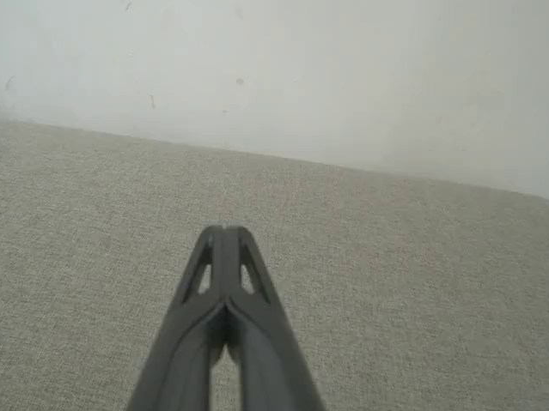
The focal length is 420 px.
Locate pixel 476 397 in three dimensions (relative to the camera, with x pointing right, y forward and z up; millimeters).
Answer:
(119, 271, -115)

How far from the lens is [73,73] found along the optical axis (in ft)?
1.885

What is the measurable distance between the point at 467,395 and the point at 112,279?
0.236 metres

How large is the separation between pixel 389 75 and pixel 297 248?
304mm

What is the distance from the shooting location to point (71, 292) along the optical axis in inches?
10.77

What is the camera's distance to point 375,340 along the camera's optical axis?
290 mm

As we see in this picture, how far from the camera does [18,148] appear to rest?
414 mm

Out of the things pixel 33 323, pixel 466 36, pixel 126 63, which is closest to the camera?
pixel 33 323

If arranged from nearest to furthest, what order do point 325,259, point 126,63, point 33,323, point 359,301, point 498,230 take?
point 33,323
point 359,301
point 325,259
point 498,230
point 126,63

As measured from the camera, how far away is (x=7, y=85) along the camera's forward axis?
0.594 m

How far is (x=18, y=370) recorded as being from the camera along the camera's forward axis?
22.8cm

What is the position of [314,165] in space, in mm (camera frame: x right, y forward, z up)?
(42, 482, 45)

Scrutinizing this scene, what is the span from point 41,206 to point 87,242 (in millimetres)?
63

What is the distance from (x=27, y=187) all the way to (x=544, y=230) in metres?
0.501

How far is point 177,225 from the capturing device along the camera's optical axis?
1.135 ft

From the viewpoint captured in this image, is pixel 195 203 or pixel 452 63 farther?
pixel 452 63

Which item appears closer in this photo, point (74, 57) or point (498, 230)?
point (498, 230)

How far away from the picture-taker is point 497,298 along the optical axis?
0.347m

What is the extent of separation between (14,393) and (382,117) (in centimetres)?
50.5

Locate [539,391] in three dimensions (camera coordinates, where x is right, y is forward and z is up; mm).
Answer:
(164, 284, -116)

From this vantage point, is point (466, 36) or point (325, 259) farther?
point (466, 36)

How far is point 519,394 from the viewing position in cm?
27.9

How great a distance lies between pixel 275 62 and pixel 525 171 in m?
0.367
